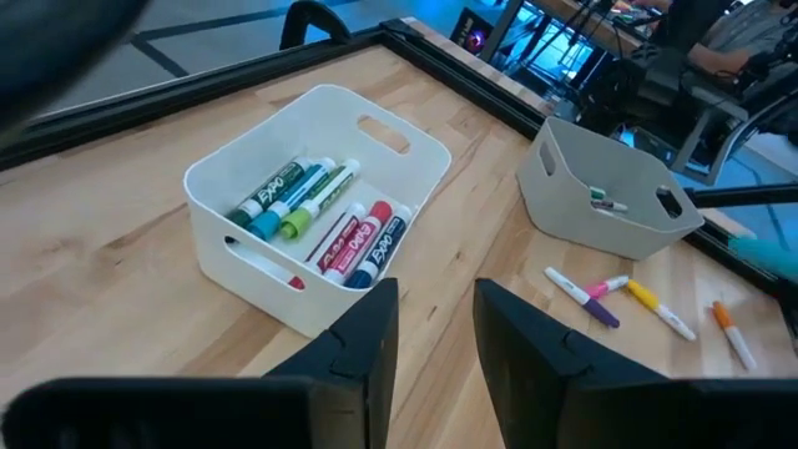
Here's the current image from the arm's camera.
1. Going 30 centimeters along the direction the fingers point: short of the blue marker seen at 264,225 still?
no
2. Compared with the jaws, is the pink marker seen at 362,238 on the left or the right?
left
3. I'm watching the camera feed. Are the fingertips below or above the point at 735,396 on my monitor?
above
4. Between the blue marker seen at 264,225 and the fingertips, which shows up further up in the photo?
the blue marker seen at 264,225
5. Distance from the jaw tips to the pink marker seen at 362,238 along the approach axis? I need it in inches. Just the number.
8.8
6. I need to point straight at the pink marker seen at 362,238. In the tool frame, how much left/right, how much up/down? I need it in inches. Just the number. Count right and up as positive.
-1.8, -2.8
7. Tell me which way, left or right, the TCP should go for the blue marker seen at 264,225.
left
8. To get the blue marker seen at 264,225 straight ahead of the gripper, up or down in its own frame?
down
